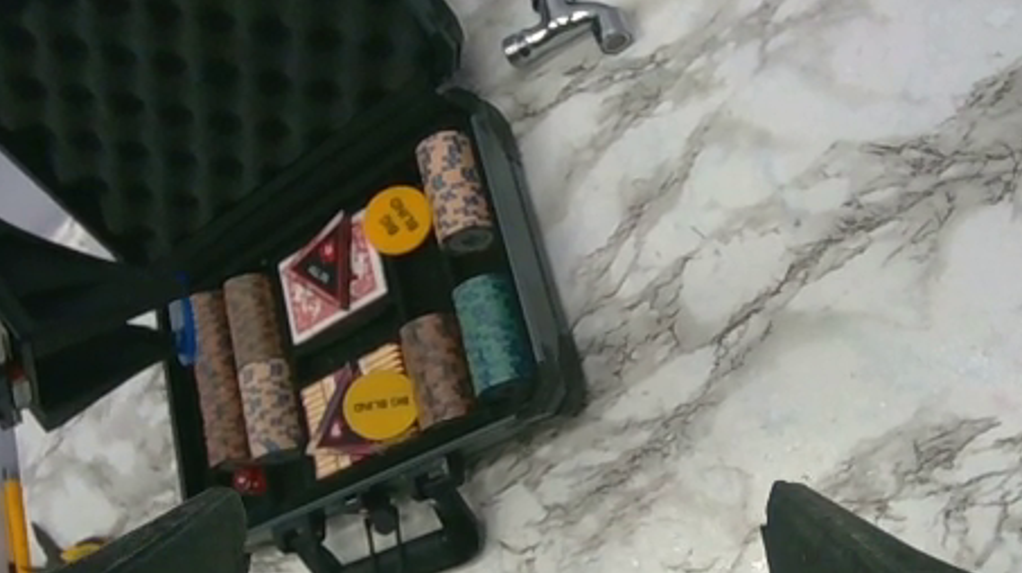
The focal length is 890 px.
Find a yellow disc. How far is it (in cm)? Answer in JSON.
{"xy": [400, 217], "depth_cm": 59.4}
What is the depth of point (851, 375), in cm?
44.9
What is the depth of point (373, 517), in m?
0.571
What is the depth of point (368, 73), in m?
0.568
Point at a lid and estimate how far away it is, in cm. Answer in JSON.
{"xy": [195, 14], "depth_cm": 55.9}
